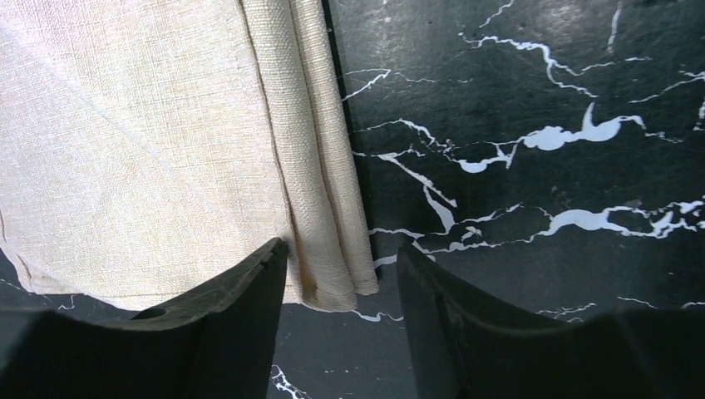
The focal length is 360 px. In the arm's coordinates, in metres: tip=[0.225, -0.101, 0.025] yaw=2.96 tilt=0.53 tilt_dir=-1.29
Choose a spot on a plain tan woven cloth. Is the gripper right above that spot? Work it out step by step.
Plain tan woven cloth: pixel (177, 155)
Spot straight below the gripper: (340, 245)
Offset right in the picture ~ -0.079 m
Offset up in the picture ~ 0.030 m
Picture right, in the arm's axes = (cos(yaw), sin(yaw)) = (cos(2.96), sin(2.96)) = (-0.984, 0.181)
Picture up, in the arm's axes = (-sin(yaw), cos(yaw)) = (-0.181, -0.984)
Move = offset right * picture right + offset up * picture up = -0.079 * (-0.984, 0.181) + 0.030 * (-0.181, -0.984) = (0.072, -0.044) m
Target = tip + move = (0.225, -0.101) + (0.072, -0.044) = (0.297, -0.145) m
Distance to move = sqrt(0.072**2 + (-0.044)**2) = 0.084 m
Lined up (within 0.02 m)? 0.084 >= 0.02, so no
